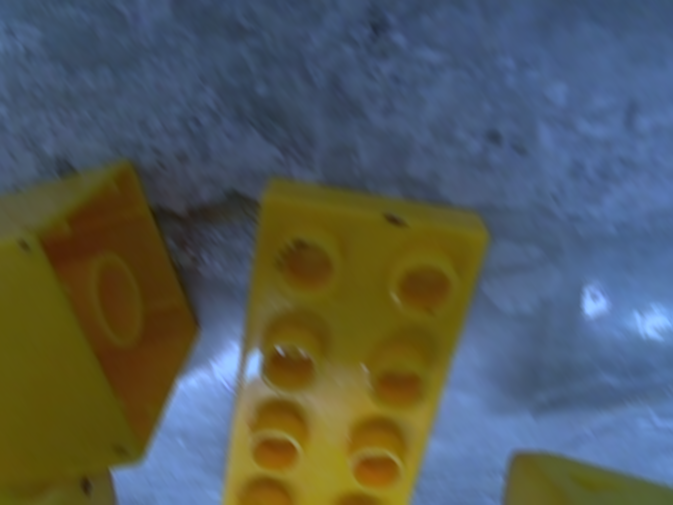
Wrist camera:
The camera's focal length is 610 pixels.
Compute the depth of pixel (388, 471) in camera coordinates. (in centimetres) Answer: Looking through the camera, pixel (388, 471) is about 9.9 centimetres away.
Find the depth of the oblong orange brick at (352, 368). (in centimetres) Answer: The oblong orange brick at (352, 368) appears at a camera distance of 9.3 centimetres.
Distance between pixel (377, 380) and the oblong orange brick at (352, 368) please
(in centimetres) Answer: Pixel (377, 380) and the oblong orange brick at (352, 368) sit about 0.4 centimetres from each other.
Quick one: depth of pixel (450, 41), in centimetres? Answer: From where the picture was taken, pixel (450, 41) is about 8.4 centimetres away.
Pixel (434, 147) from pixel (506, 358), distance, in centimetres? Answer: The direct distance between pixel (434, 147) and pixel (506, 358) works out to 3.8 centimetres.
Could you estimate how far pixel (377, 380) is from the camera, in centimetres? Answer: The distance from the camera to pixel (377, 380) comes out to 9.2 centimetres.
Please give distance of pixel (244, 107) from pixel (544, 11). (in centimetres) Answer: The distance from pixel (244, 107) to pixel (544, 11) is 4.3 centimetres.
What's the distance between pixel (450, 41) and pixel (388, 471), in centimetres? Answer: Straight-line distance, pixel (450, 41) to pixel (388, 471): 6.6 centimetres.
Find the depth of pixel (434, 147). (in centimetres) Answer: The camera is separated from pixel (434, 147) by 8.9 centimetres.
